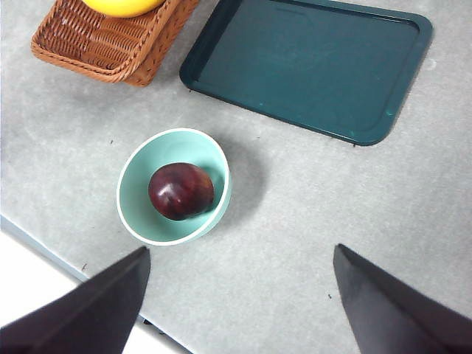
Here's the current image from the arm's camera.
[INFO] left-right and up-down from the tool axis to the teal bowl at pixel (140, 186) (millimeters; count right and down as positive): -112, 70
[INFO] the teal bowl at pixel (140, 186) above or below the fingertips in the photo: above
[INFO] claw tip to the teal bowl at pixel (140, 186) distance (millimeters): 267
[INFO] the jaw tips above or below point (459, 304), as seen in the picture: above
